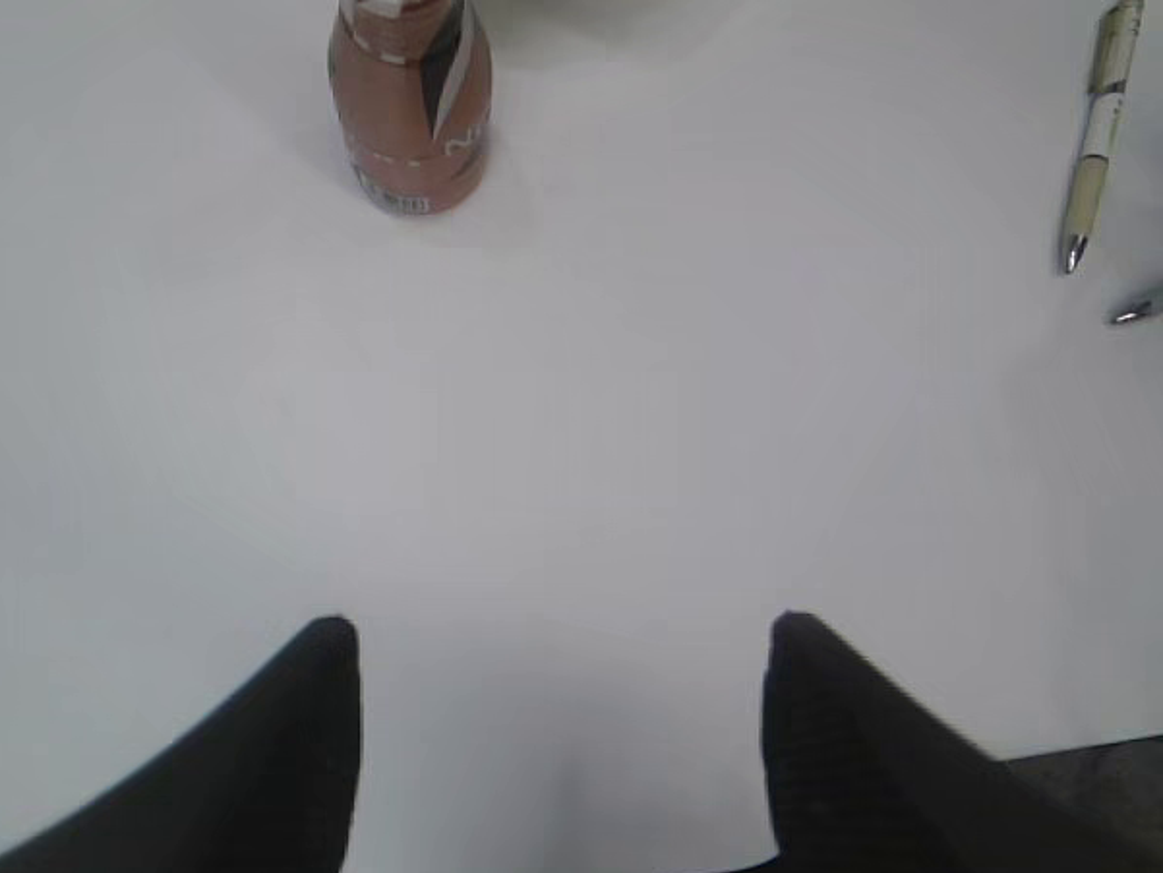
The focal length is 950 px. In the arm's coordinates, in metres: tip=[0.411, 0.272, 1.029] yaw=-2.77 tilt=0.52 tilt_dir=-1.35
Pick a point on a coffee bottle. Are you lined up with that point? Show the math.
Coffee bottle: pixel (409, 59)
Spot straight below the gripper: (495, 610)
Error right in the picture ≈ -0.033 m
Error up in the picture ≈ 0.172 m
Picture right, in the arm's axes = (cos(yaw), sin(yaw)) = (cos(-2.77), sin(-2.77)) = (-0.932, -0.363)
Picture up, in the arm's axes = (-sin(yaw), cos(yaw)) = (0.363, -0.932)
Move = error right × picture right + error up × picture up = -0.033 × (-0.932, -0.363) + 0.172 × (0.363, -0.932) = (0.093, -0.148) m
Target = tip + move = (0.411, 0.272) + (0.093, -0.148) = (0.504, 0.124) m
Distance to move = √(0.093² + (-0.148)²) = 0.175 m
Lined up (within 0.02 m)? 0.175 ≥ 0.02, so no
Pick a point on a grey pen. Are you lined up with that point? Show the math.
Grey pen: pixel (1131, 314)
Spot straight below the gripper: (495, 610)
Error right in the picture ≈ 0.278 m
Error up in the picture ≈ 0.131 m
Picture right, in the arm's axes = (cos(yaw), sin(yaw)) = (cos(-2.77), sin(-2.77)) = (-0.932, -0.363)
Picture up, in the arm's axes = (-sin(yaw), cos(yaw)) = (0.363, -0.932)
Move = error right × picture right + error up × picture up = 0.278 × (-0.932, -0.363) + 0.131 × (0.363, -0.932) = (-0.212, -0.223) m
Target = tip + move = (0.411, 0.272) + (-0.212, -0.223) = (0.199, 0.049) m
Distance to move = √((-0.212)² + (-0.223)²) = 0.308 m
Lined up (within 0.02 m)? 0.308 ≥ 0.02, so no
